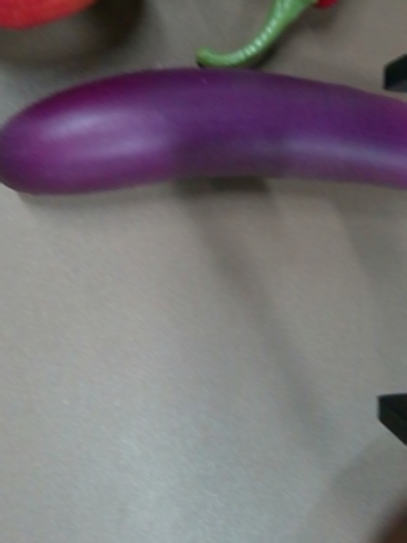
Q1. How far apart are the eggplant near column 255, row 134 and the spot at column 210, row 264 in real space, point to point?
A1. 0.06 m.

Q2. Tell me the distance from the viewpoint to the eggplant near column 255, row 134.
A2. 0.17 m.

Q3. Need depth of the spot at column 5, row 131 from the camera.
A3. 0.16 m.

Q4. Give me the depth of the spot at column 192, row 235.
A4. 0.21 m.

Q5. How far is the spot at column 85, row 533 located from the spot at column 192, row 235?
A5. 0.12 m.

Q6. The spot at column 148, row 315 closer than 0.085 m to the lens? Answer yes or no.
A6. No.

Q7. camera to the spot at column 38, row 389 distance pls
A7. 0.20 m.

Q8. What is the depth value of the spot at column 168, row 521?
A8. 0.22 m.

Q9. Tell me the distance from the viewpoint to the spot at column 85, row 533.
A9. 0.21 m.

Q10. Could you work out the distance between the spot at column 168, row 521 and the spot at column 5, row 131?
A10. 0.17 m.

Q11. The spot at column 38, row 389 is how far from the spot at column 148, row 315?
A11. 0.05 m.

